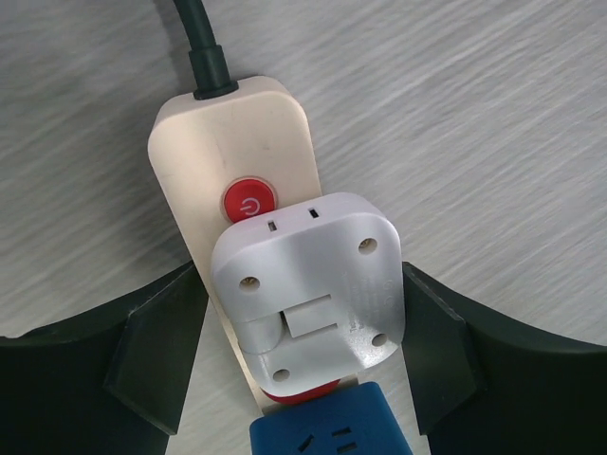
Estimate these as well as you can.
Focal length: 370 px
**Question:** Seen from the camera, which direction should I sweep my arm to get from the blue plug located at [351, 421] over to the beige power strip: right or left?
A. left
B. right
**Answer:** A

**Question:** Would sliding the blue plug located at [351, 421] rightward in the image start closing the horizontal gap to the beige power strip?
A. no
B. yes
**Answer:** A

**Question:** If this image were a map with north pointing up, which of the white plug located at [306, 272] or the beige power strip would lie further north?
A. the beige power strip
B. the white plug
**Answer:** A

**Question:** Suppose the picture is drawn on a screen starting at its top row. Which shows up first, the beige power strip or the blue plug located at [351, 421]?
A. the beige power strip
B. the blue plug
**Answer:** A

